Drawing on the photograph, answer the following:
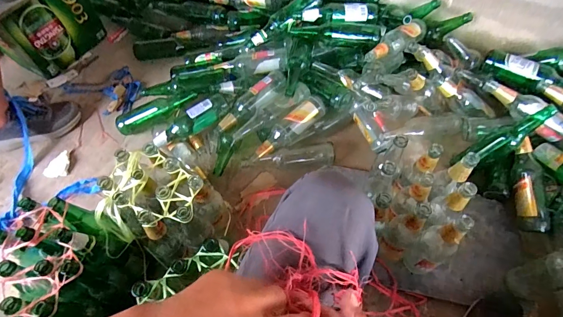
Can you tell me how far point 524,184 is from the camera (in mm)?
810

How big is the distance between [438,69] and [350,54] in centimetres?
25.3

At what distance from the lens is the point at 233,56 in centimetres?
107.4

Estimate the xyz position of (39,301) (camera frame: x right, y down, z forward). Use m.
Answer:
(-0.397, 0.234, 0.541)

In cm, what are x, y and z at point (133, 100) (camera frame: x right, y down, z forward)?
(-48.8, -19.0, 108.5)

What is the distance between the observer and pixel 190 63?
3.610ft

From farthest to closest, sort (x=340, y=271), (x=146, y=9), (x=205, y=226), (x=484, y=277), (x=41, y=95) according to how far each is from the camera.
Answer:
(x=146, y=9), (x=41, y=95), (x=484, y=277), (x=205, y=226), (x=340, y=271)

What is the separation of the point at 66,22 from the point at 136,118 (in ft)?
1.471

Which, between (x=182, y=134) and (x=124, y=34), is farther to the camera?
(x=124, y=34)

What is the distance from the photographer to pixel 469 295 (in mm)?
755

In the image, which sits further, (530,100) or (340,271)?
(530,100)

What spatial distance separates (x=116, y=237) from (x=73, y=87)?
696 mm

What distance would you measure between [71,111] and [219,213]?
2.125 ft

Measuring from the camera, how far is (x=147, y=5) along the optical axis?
1238mm

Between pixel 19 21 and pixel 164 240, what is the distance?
82.7 cm

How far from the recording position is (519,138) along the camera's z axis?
80.0cm

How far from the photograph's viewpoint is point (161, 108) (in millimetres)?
973

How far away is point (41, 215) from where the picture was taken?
64.0cm

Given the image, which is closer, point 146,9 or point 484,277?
point 484,277

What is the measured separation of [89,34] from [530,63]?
1387mm

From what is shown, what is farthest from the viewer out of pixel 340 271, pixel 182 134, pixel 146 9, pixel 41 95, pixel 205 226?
pixel 146 9

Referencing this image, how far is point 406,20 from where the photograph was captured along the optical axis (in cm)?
88.0

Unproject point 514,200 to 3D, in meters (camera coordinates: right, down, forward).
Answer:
(0.592, 0.107, 0.837)
